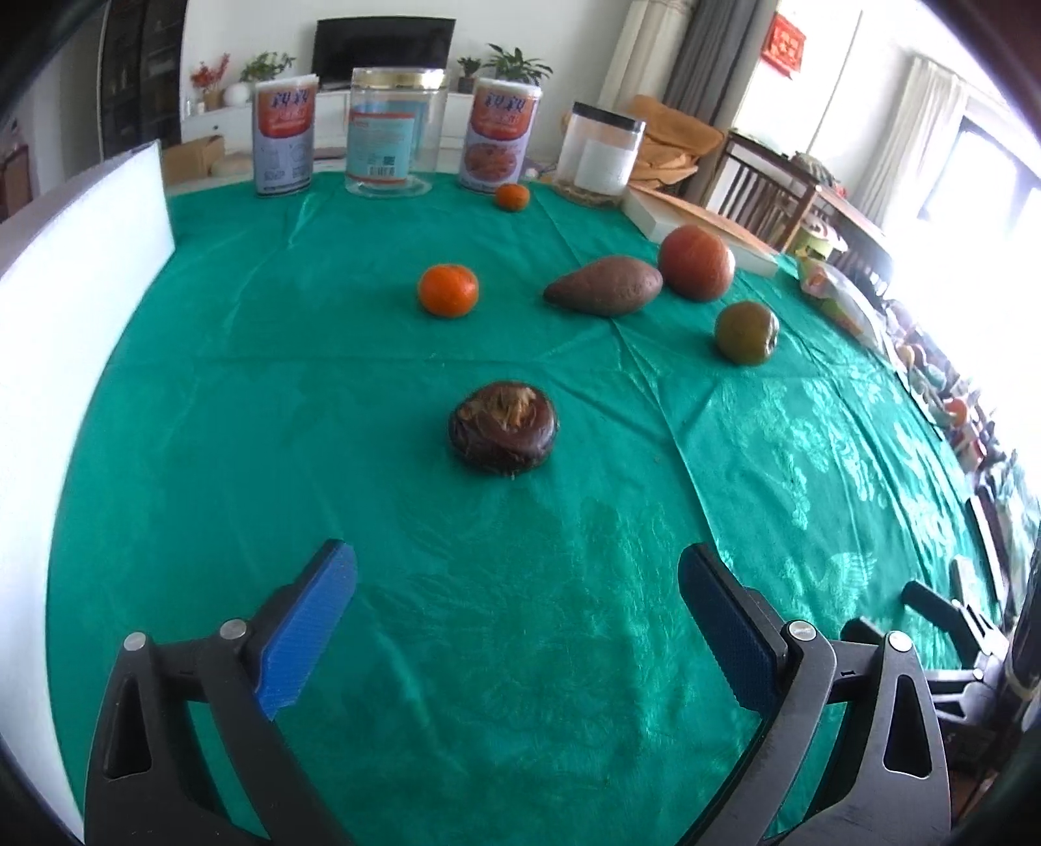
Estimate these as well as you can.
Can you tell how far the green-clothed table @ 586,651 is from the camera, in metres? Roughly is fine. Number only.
0.12
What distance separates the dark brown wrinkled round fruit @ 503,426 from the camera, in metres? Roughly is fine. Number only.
0.15
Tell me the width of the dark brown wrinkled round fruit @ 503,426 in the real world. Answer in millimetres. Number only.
43
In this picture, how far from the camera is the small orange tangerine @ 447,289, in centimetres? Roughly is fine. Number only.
20
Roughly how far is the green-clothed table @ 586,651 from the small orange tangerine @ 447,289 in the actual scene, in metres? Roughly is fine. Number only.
0.18
